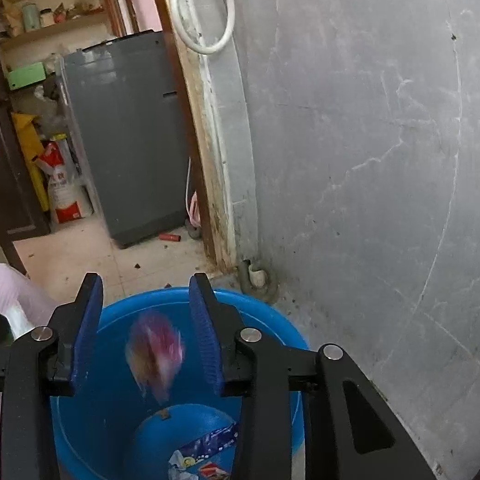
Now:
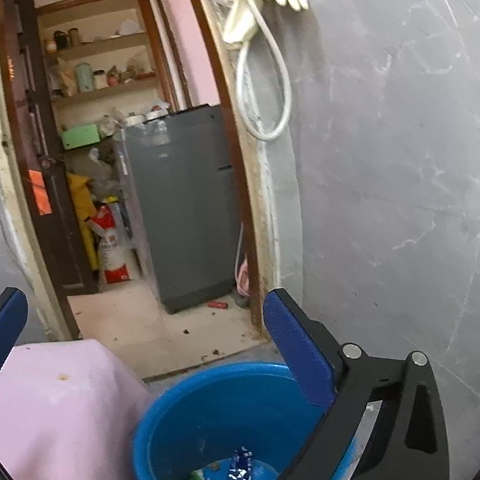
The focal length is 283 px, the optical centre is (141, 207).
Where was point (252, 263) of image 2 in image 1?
[201, 190]
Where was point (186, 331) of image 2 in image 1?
[137, 265]
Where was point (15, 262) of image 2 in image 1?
out of view
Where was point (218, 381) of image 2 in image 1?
[145, 310]
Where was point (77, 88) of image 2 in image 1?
[23, 28]
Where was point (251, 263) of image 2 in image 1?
[200, 190]
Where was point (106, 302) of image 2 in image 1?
[58, 242]
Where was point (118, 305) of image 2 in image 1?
[70, 244]
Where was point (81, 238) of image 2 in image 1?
[29, 178]
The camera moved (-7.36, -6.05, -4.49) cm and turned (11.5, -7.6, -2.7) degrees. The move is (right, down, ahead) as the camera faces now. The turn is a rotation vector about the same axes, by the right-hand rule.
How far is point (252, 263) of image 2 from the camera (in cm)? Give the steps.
In image 1: (201, 190)
Lens distortion: too large to triangulate
Depth ≈ 92.4 cm
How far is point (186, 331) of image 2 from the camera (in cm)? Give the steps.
In image 1: (137, 265)
Lens distortion: too large to triangulate
Depth ≈ 109.6 cm
